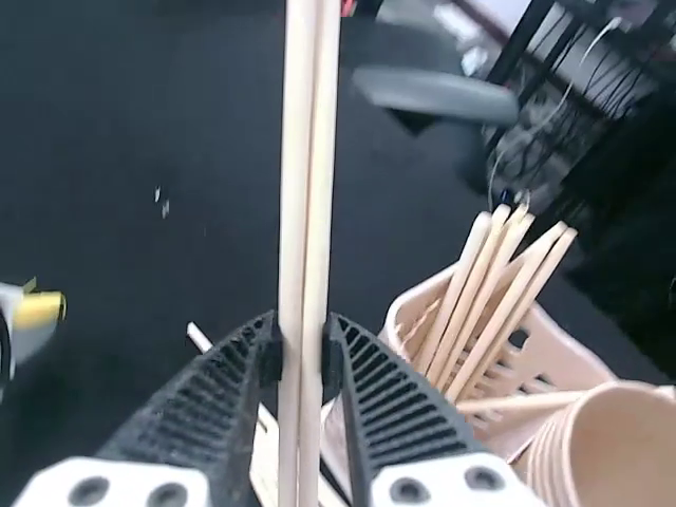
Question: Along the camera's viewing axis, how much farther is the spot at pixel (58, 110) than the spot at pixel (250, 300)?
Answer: Taking the spot at pixel (250, 300) as the reference, the spot at pixel (58, 110) is farther away by 5.4 cm.

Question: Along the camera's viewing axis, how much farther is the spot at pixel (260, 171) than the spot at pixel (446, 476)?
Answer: Taking the spot at pixel (446, 476) as the reference, the spot at pixel (260, 171) is farther away by 33.4 cm.

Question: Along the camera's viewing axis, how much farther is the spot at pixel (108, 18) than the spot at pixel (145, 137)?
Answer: Taking the spot at pixel (145, 137) as the reference, the spot at pixel (108, 18) is farther away by 7.0 cm.

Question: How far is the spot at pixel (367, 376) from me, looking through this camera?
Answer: The camera is separated from the spot at pixel (367, 376) by 10.2 cm.

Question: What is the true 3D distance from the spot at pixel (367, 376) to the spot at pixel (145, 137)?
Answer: The estimated distance from the spot at pixel (145, 137) to the spot at pixel (367, 376) is 36.2 cm.

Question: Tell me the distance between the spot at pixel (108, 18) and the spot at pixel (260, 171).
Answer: Going straight from the spot at pixel (108, 18) to the spot at pixel (260, 171) covers 23.4 cm.

